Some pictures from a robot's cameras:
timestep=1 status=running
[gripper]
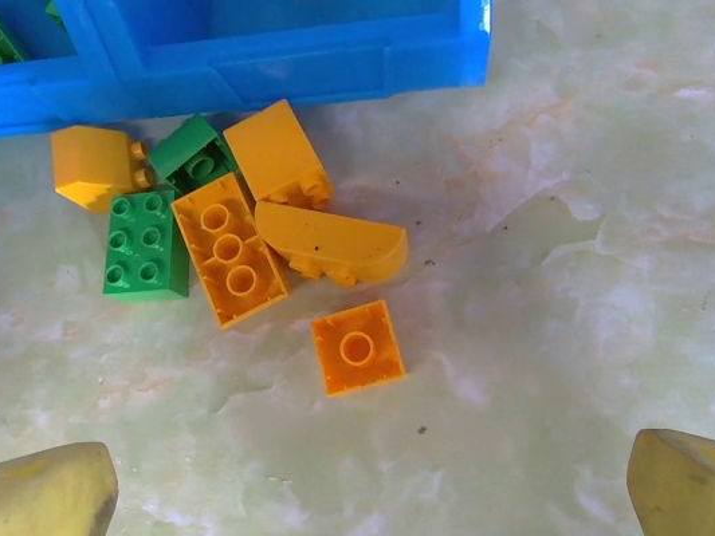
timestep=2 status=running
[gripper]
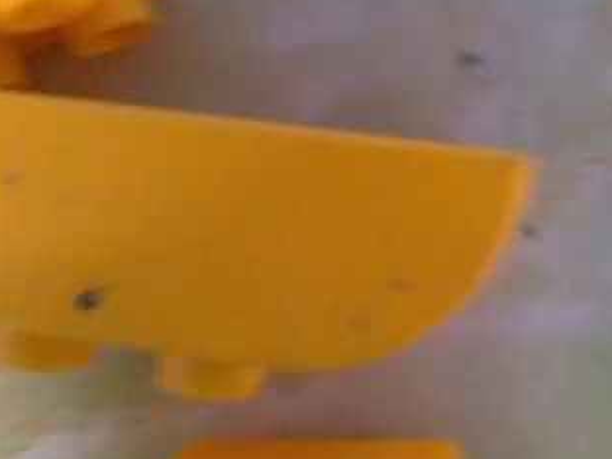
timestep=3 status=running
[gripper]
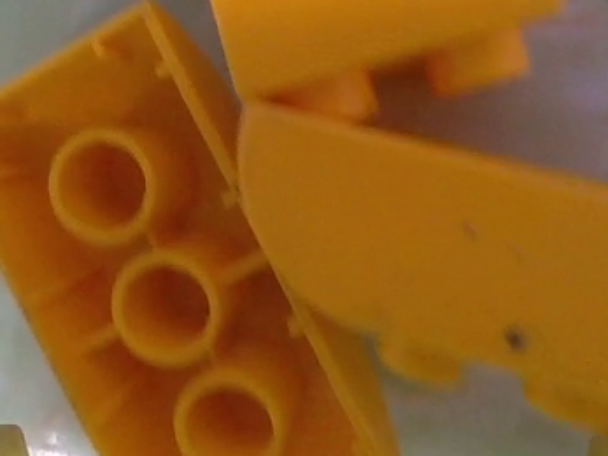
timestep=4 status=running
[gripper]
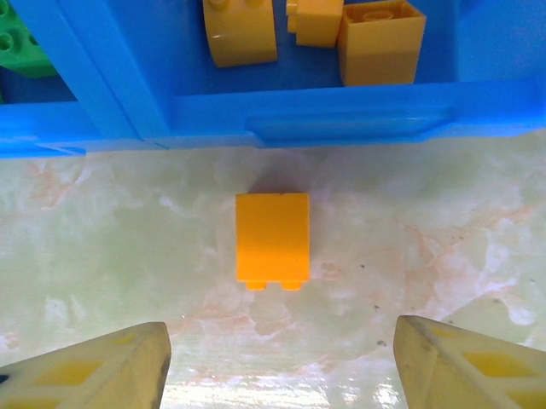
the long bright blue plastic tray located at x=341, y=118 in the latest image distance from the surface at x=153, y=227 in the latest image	12 centimeters.
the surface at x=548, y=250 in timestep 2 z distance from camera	9 centimeters.
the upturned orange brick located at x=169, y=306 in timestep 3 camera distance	9 centimeters.
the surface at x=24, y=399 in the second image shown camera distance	10 centimeters.
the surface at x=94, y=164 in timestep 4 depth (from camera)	18 centimeters.
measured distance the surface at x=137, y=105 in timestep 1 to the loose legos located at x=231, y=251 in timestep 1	8 centimeters.
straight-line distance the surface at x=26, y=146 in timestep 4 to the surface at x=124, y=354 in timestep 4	12 centimeters.
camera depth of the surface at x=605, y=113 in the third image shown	9 centimeters.
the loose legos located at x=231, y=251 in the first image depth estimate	23 centimeters.
